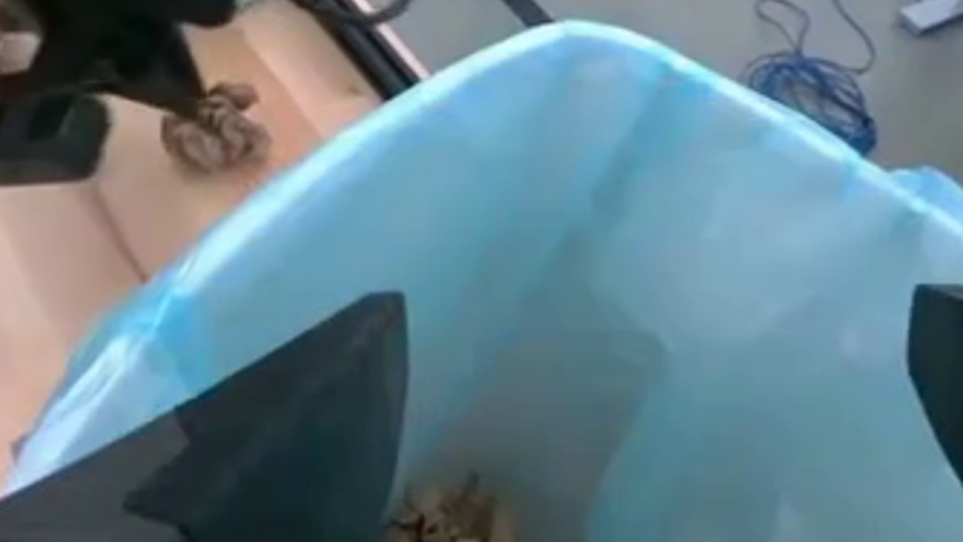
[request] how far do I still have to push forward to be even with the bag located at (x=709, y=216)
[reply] 4.7 inches.
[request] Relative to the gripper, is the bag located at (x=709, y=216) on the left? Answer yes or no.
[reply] No.
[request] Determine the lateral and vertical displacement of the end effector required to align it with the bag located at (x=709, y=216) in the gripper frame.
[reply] 1.0 inches right; 1.6 inches down.
